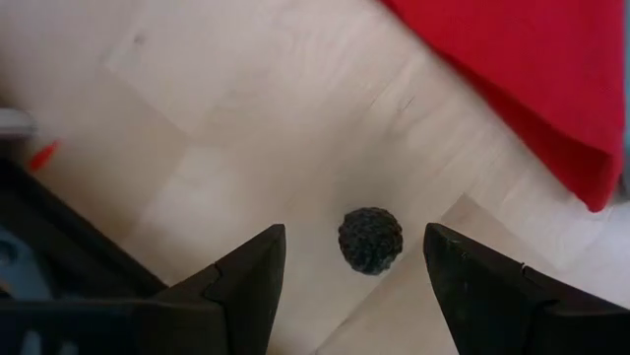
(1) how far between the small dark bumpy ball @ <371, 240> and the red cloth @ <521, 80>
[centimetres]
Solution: 7.2 cm
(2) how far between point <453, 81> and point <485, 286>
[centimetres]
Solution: 7.1 cm
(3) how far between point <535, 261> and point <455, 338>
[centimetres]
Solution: 5.7 cm
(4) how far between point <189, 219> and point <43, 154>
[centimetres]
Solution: 6.7 cm
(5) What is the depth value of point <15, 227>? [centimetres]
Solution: 11.4 cm
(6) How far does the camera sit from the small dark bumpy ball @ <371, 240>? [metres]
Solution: 0.107 m
